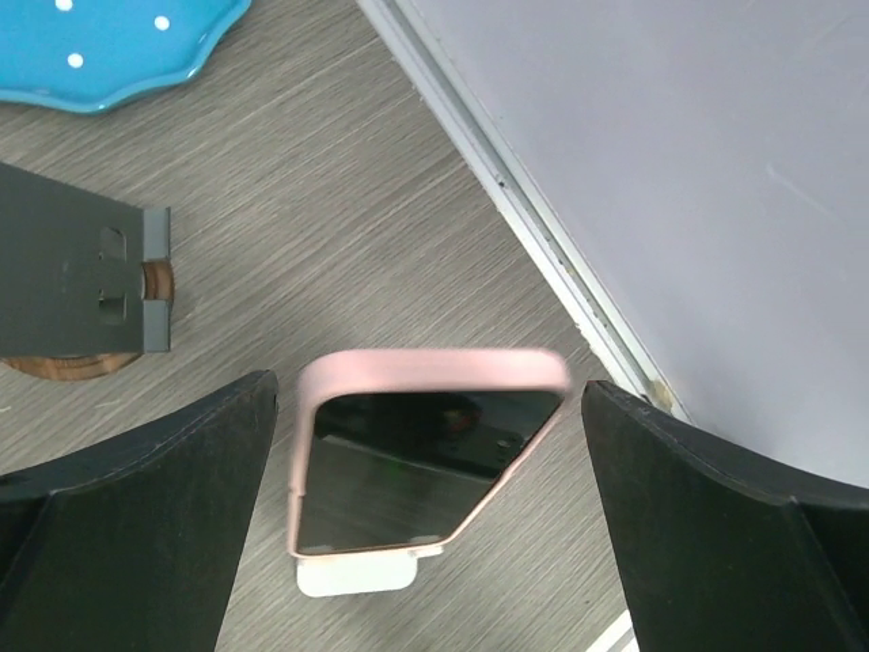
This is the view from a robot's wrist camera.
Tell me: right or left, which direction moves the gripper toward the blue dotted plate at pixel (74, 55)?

Left

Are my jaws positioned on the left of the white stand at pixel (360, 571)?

No

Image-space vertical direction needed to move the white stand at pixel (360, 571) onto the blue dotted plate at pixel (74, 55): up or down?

Up

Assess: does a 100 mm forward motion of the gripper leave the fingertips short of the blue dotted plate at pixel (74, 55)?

Yes

